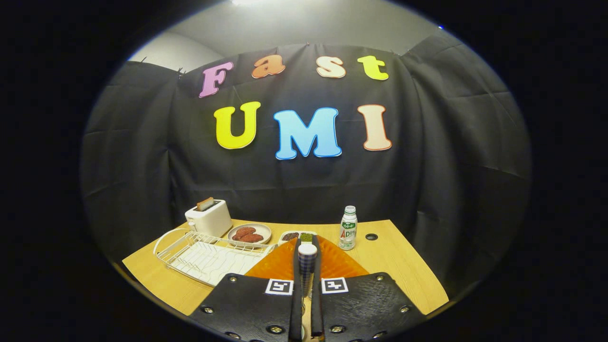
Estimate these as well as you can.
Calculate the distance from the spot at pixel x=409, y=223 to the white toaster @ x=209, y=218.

~43.6 inches

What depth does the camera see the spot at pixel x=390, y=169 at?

I'd estimate 31.1 inches.

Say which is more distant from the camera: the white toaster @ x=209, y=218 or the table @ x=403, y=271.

I think the white toaster.

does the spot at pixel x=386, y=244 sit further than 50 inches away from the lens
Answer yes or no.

No.

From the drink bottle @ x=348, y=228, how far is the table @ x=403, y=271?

They're about 10.6 inches apart.

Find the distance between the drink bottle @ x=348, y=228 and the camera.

Its depth is about 19.1 inches.

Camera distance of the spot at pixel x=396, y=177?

Maybe 31.2 inches.

